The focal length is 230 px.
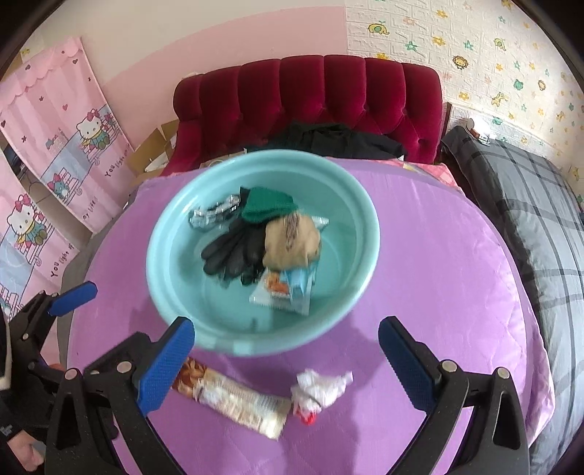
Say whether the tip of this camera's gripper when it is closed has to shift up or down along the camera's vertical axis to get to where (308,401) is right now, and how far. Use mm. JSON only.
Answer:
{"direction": "down", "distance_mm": 109}

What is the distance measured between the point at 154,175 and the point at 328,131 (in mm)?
808

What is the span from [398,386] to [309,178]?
0.290m

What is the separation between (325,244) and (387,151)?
2.376ft

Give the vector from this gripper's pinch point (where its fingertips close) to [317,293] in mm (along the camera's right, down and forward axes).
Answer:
(35, 14, 144)

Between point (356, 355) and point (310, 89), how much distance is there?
3.055ft

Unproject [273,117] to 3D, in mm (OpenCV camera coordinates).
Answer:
(-62, -579, 832)

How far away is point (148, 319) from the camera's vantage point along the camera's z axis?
0.289m

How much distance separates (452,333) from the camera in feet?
0.703

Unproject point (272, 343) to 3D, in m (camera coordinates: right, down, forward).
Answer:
(-0.012, 0.071, 0.167)

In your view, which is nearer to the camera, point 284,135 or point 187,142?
point 284,135

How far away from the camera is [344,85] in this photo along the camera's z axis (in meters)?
0.701

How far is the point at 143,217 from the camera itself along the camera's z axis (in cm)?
40.0

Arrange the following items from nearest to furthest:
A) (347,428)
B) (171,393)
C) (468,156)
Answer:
1. (347,428)
2. (171,393)
3. (468,156)

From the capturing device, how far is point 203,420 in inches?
8.28

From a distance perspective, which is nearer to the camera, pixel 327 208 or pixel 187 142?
pixel 327 208

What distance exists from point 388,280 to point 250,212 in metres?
0.193

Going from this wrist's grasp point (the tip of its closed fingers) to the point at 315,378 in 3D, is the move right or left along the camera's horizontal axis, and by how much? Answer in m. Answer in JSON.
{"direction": "right", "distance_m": 0.026}

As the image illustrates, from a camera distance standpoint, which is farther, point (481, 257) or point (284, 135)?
point (284, 135)

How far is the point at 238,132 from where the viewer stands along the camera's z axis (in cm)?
89.4

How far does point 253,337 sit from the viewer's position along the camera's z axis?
0.178 metres

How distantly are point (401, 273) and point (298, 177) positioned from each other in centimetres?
19.4

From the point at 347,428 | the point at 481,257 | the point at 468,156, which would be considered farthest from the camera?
the point at 468,156

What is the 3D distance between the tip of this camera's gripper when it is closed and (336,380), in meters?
0.111

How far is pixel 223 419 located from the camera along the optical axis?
0.692ft

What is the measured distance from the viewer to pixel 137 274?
1.086ft

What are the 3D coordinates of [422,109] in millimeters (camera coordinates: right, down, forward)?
(570, -608, 679)
